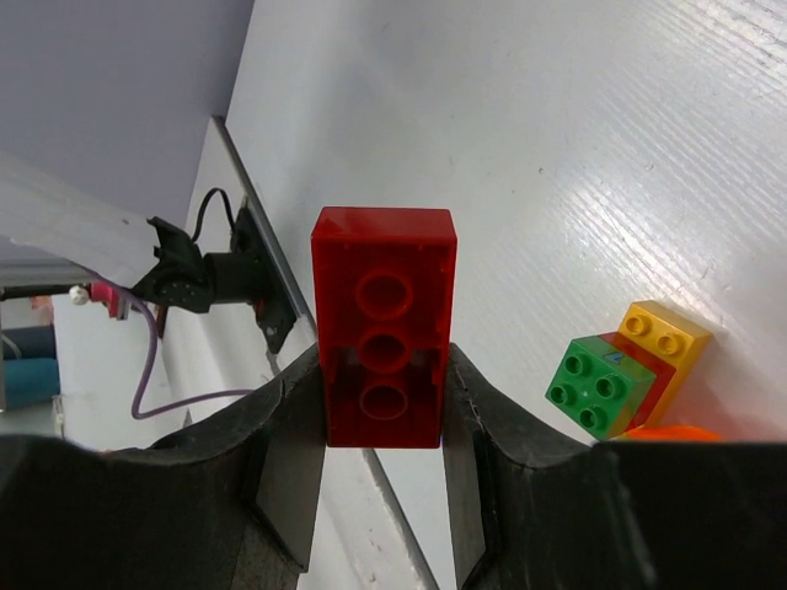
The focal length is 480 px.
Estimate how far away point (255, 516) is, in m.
0.07
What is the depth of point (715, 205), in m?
0.21
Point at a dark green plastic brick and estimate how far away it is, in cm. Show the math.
Position in the image: (599, 386)
Opposite edges: (574, 420), (620, 351)
Size in pixels = sqrt((620 - 574)**2 + (420 - 351)**2) = 83 px
True size ~ 3.5 cm
Depth = focal length * true size / size in pixels = 480 * 3.5 / 83 = 20.2 cm
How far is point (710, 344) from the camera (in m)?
0.21
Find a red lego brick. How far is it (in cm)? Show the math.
Position in the image: (384, 261)
Opposite edges: (318, 326), (449, 329)
Size in pixels = sqrt((449 - 318)**2 + (329 - 326)**2) = 131 px
True size ~ 3.1 cm
Depth = focal length * true size / size in pixels = 480 * 3.1 / 131 = 11.4 cm
